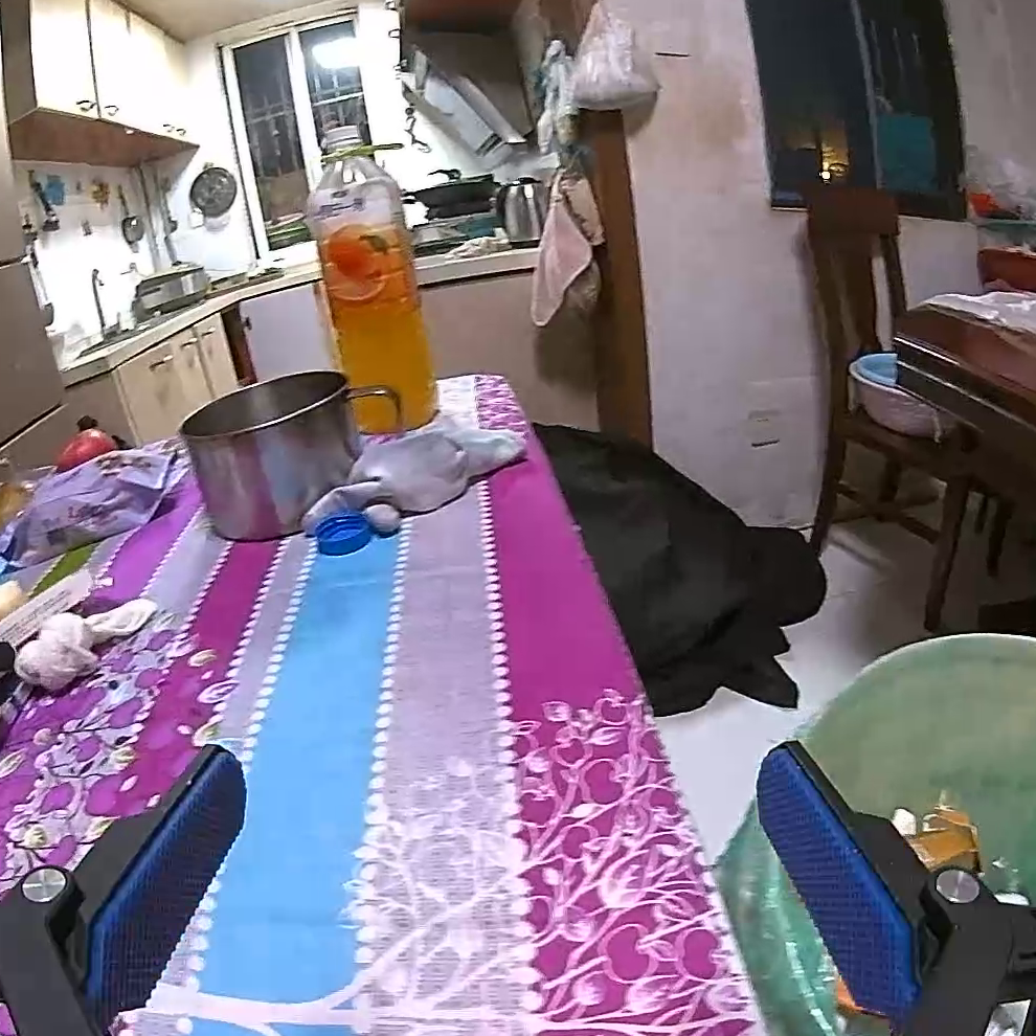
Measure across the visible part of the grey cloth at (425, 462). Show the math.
True size ≈ 16.2 cm
Opposite edges: (303, 524), (492, 429)
Apparent size = √((492 - 303)² + (524 - 429)²) = 212 px
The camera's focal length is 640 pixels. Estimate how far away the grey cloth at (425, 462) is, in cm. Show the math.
Distance from the camera = focal length · true size / apparent size = 640 · 16.2 / 212 = 48.9 cm
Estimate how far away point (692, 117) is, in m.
1.146
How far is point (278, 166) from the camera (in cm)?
292.3
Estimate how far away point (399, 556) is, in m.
0.408
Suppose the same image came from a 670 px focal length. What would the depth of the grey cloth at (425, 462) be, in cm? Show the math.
Distance from the camera = focal length · true size / apparent size = 670 · 16.2 / 212 = 51.2 cm
